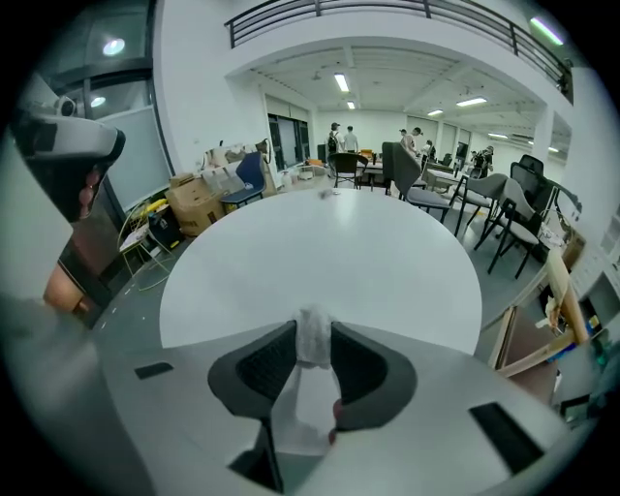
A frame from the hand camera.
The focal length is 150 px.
| the point at (348, 163) or the point at (297, 170) in front | point at (348, 163) |
| the point at (184, 213) or the point at (428, 164) in front | point at (184, 213) |
| the point at (312, 132) or the point at (258, 173) in front | point at (258, 173) |
| depth reading for the point at (372, 173) (cm) | 219 |
| range the point at (348, 163) to the point at (258, 173) (cm) | 106 |
